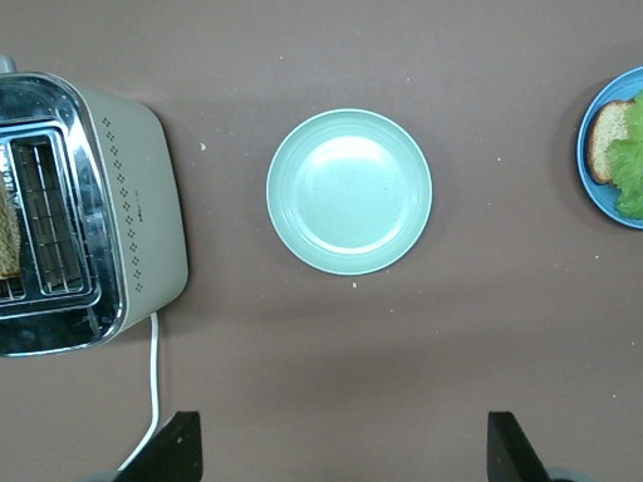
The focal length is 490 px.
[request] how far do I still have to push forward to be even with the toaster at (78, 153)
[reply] Roughly 266 millimeters ahead of the tips.
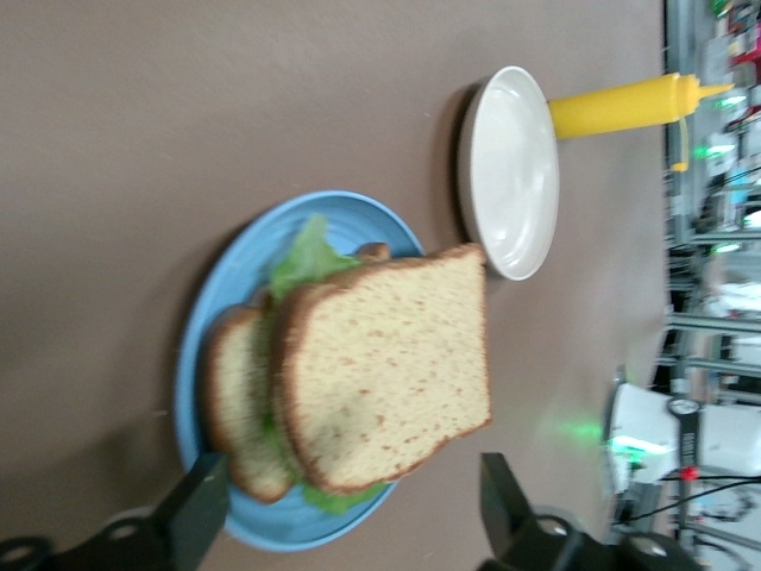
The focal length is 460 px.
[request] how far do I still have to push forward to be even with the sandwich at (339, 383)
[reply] Roughly 57 millimeters ahead of the tips.
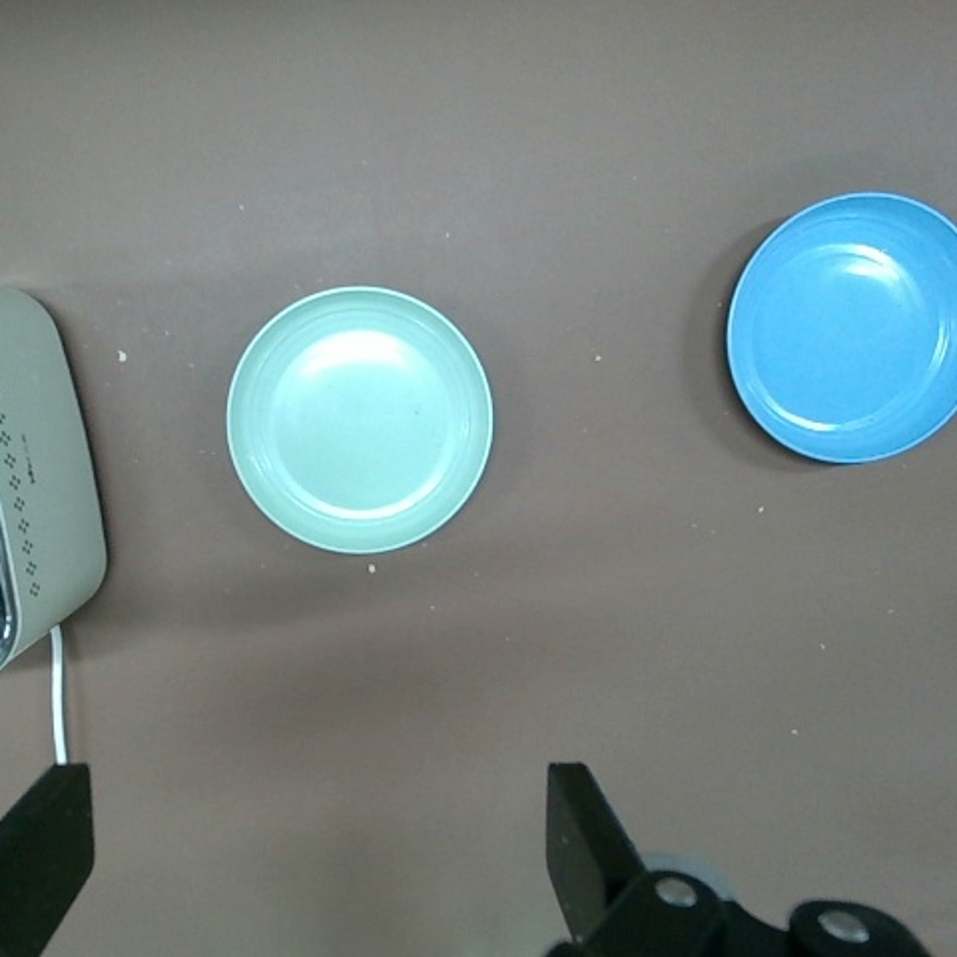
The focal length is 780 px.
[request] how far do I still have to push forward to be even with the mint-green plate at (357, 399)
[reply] Roughly 439 millimeters ahead of the tips.
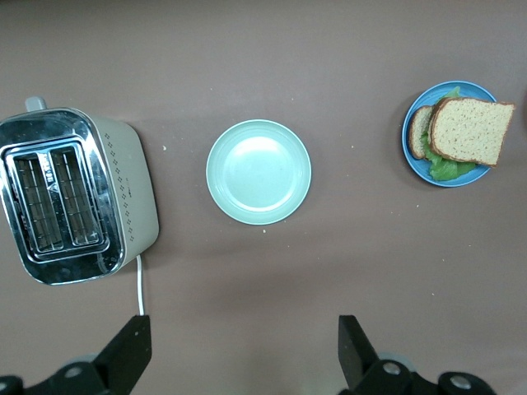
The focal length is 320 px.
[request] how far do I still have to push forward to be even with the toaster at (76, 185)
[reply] Roughly 296 millimeters ahead of the tips.
